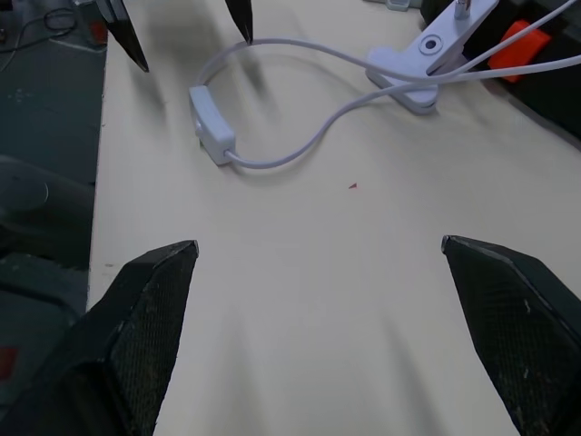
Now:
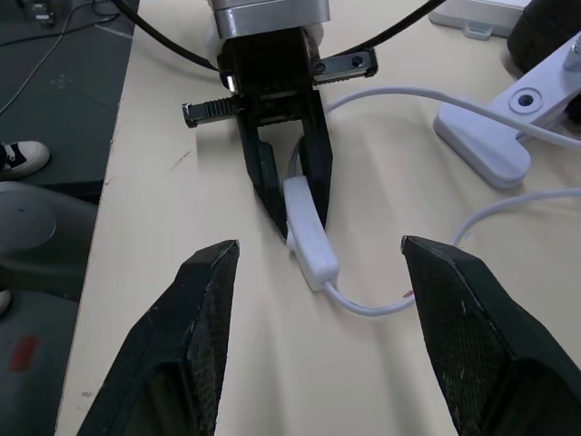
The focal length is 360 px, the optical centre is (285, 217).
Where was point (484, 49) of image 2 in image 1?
[404, 18]
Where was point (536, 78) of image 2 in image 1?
[436, 27]
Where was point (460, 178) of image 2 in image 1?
[389, 109]
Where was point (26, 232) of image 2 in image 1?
[22, 197]
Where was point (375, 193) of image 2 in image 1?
[323, 122]
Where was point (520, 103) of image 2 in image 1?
[427, 46]
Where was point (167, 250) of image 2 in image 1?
[160, 170]
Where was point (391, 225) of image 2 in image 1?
[338, 143]
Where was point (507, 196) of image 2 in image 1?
[426, 119]
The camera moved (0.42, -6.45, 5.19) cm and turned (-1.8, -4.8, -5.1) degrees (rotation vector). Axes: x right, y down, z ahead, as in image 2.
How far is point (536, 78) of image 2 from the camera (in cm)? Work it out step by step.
Match in image 1: (436, 27)
Lens distortion: small
With the camera's turn undone = (436, 27) rotated by (1.8, 4.8, 5.1) degrees = (494, 20)
Disparity in y = 20 - 78 = -58 px
Pixels from centre = 20 - 217 = -197 px
Depth = (focal length * move down - pixels from centre * move ahead) / disparity = (360 * (-6.45) - (-197) * 5.19) / (-58) = (-2322 - (-1022.43)) / (-58) = -1299.57 / (-58) = 22.4 cm
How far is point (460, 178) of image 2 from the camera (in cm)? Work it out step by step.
Match in image 1: (389, 109)
Lens distortion: small
With the camera's turn undone = (389, 109) rotated by (1.8, 4.8, 5.1) degrees = (434, 105)
Disparity in y = 105 - 178 = -73 px
Pixels from centre = 105 - 217 = -112 px
Depth = (focal length * move down - pixels from centre * move ahead) / disparity = (360 * (-6.45) - (-112) * 5.19) / (-73) = (-2322 - (-581.28)) / (-73) = -1740.72 / (-73) = 23.8 cm
